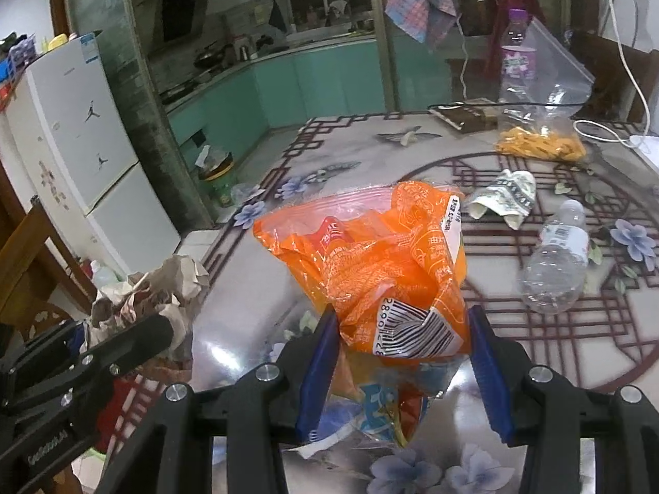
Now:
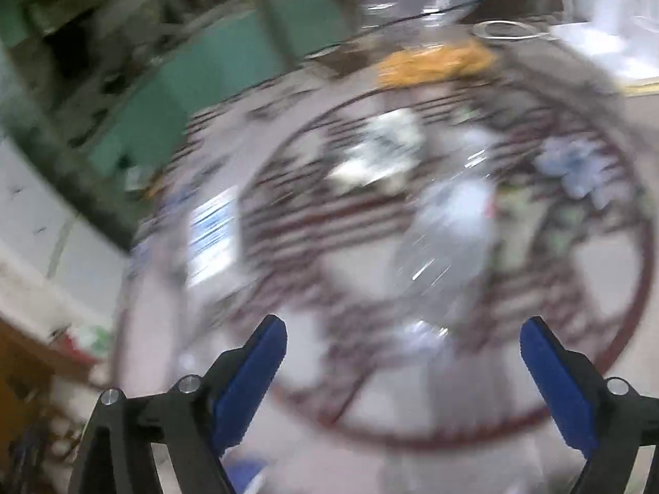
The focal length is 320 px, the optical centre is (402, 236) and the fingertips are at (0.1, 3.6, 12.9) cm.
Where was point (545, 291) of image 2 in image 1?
[609, 313]
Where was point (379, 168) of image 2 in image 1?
[509, 207]
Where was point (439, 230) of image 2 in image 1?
[562, 251]
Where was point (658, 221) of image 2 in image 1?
out of view
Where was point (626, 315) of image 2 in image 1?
[658, 341]
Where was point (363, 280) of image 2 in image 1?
[488, 281]
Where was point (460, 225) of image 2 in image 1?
[575, 250]
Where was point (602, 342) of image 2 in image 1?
[641, 354]
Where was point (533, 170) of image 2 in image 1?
[607, 237]
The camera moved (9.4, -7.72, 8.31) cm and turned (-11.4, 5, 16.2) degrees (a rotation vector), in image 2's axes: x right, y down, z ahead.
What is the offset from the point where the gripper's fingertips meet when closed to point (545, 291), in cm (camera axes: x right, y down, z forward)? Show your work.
Match in image 1: (609, 313)
Lens distortion: large, but it has little effect on this depth
Corrected for the turn = (609, 313) rotated by (11.4, -5, -16.2) degrees = (574, 194)
Shift in y = 194 - 291 = -97 px
Pixels from centre = 194 - 236 = -42 px
Depth = (focal length · move down - pixels from centre · move ahead) / shift = (320 · (-7.72) - (-42) · 8.31) / (-97) = (-2470.4 - (-349.02)) / (-97) = -2121.38 / (-97) = 21.9 cm
Right of the camera ≈ 10.6 cm
Down from the camera ≈ 4.2 cm
Offset = (right, down, depth) - fingertips = (10.6, 4.2, 21.9) - (0.1, 3.6, 12.9) = (10.5, 0.6, 9.0) cm
Between the fingers? no
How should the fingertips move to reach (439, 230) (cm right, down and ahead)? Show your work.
Match in image 1: (562, 251)
Lens distortion: large, but it has little effect on this depth
Corrected for the turn = (562, 251) rotated by (11.4, -5, -16.2) degrees = (521, 147)
Shift in y = 147 - 230 = -83 px
Pixels from centre = 147 - 236 = -89 px
Depth = (focal length · move down - pixels from centre · move ahead) / shift = (320 · (-7.72) - (-89) · 8.31) / (-83) = (-2470.4 - (-739.59)) / (-83) = -1730.81 / (-83) = 20.9 cm
Right of the camera = (x - centre x) · depth / focal length = (439 - 402) · 20.9 / 320 = 2.4 cm
Down from the camera = (y - centre y) · depth / focal length = (230 - 236) · 20.9 / 320 = -0.4 cm
Offset = (right, down, depth) - fingertips = (2.4, -0.4, 20.9) - (0.1, 3.6, 12.9) = (2.3, -4.0, 8.0) cm
Between the fingers? no
